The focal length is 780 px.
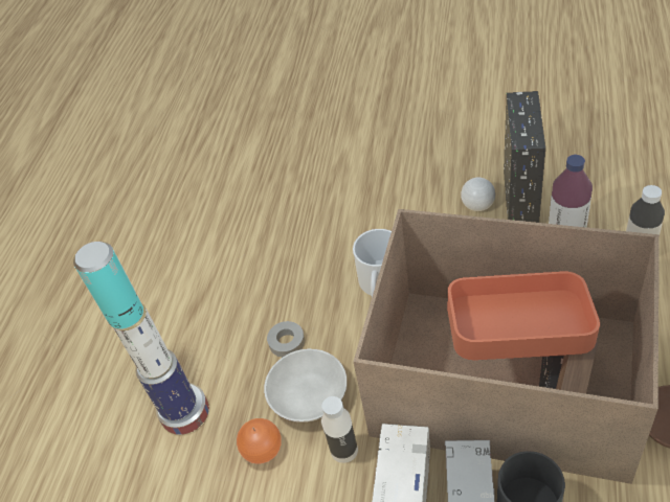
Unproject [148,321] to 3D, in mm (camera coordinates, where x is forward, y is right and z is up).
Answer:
(1123, -269, -102)

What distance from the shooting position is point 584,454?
112.2 cm

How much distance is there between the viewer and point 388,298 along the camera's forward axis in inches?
49.59

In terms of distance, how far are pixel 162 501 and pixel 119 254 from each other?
56.4 centimetres

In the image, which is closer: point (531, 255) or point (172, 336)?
point (531, 255)

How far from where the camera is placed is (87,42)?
2.165 metres

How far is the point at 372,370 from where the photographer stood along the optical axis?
1101 mm

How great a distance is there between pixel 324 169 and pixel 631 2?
916mm

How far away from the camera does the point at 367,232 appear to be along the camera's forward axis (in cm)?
143.2

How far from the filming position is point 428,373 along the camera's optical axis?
106.8 centimetres

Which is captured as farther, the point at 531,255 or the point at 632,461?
the point at 531,255

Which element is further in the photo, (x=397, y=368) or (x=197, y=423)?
(x=197, y=423)

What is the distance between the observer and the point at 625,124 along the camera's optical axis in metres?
1.657

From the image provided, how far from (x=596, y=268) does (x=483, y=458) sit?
369 millimetres

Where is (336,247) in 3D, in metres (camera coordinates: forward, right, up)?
(1.538, 0.003, 0.007)

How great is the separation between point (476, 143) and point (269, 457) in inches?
32.52

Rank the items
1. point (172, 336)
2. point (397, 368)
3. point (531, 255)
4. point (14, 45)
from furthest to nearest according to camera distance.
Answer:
point (14, 45)
point (172, 336)
point (531, 255)
point (397, 368)

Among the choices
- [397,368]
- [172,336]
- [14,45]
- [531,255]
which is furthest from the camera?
[14,45]

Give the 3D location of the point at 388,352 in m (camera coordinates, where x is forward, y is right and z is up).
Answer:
(1.311, 0.090, -0.171)

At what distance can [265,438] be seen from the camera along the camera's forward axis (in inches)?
47.79

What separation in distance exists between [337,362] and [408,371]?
0.255m

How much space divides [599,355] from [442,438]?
0.313 m

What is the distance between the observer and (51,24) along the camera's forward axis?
2.255m
